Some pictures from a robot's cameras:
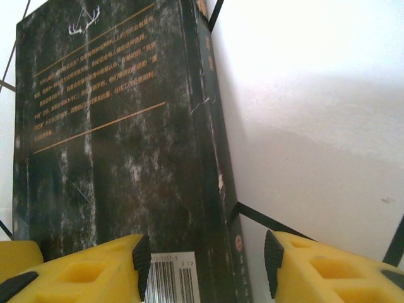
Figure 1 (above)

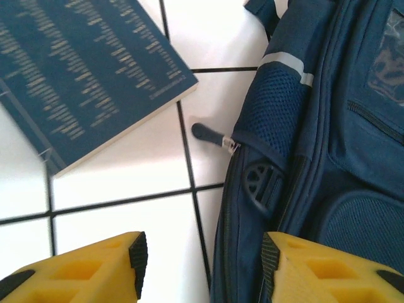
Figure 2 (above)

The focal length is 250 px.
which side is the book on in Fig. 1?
left

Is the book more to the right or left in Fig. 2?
left

